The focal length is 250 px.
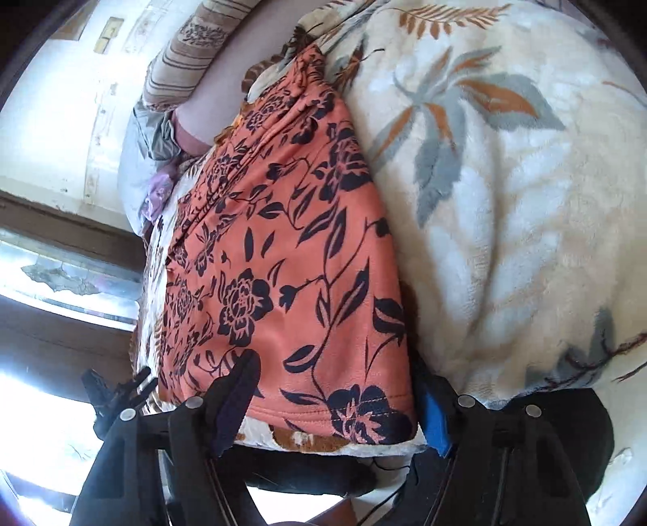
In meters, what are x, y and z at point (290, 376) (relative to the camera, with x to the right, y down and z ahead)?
(-0.021, 0.051, 0.132)

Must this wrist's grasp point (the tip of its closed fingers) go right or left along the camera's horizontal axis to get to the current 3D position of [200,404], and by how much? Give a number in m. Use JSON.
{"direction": "left", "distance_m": 0.045}

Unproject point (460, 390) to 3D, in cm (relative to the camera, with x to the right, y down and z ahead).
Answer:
(5.7, 4.6, 8.9)

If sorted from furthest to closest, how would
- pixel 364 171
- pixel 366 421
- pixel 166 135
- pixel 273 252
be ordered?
pixel 166 135 → pixel 273 252 → pixel 364 171 → pixel 366 421

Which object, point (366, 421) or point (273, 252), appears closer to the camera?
point (366, 421)

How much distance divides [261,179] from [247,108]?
0.289 meters

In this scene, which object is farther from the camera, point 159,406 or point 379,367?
point 159,406

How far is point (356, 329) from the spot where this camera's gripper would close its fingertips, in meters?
0.025

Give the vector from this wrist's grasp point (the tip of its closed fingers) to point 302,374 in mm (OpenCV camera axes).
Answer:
(-15, 12, -2)

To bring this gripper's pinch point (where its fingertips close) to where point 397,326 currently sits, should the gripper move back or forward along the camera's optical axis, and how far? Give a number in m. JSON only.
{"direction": "back", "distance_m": 0.028}

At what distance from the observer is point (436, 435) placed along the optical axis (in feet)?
0.224

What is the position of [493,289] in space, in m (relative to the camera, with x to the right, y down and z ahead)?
(0.067, 0.002, 0.085)

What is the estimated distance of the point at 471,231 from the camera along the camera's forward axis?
9.1 centimetres

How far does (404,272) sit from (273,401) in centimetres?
10.5

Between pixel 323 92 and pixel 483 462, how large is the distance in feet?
0.933

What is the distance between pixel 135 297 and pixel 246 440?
1.343m

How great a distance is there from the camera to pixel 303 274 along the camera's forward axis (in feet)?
0.502

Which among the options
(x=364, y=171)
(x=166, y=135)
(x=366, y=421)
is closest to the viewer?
(x=366, y=421)

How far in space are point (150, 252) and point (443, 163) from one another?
1053 mm

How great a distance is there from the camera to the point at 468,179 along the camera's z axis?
9.5 centimetres

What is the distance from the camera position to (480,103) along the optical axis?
0.087 m

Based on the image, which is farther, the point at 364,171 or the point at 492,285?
the point at 364,171

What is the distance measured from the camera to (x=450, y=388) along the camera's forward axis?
0.080 meters

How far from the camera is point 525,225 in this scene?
0.249ft

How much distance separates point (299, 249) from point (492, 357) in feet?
0.422

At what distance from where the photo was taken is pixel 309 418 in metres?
0.118

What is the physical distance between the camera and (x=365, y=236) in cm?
12.5
